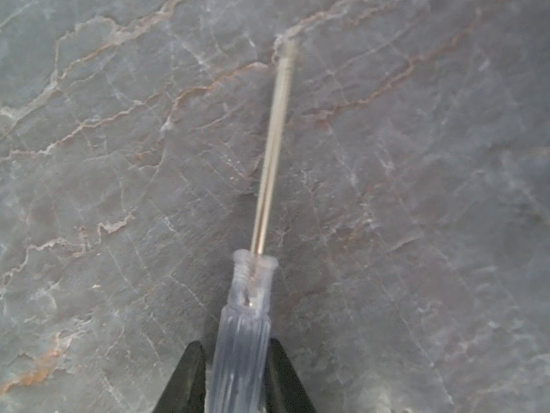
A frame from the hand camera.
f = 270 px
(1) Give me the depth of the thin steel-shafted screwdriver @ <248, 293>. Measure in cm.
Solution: 9.7 centimetres.
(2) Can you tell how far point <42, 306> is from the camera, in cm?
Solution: 10.0 centimetres.
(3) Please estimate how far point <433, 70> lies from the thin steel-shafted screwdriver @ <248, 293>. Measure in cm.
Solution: 9.7 centimetres.
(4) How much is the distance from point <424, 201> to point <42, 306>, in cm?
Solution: 15.3 centimetres.
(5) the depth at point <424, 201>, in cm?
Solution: 10.1 centimetres.
